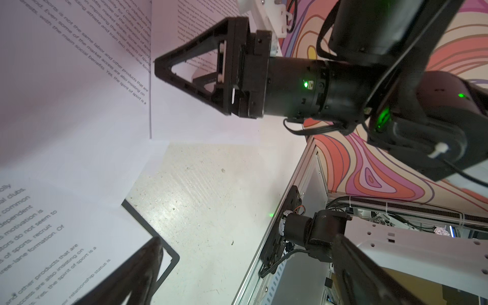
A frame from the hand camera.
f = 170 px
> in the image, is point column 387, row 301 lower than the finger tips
Yes.
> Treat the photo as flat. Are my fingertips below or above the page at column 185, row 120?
In the photo, the fingertips are below the page at column 185, row 120.
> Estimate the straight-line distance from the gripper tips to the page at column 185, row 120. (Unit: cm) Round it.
18 centimeters away.
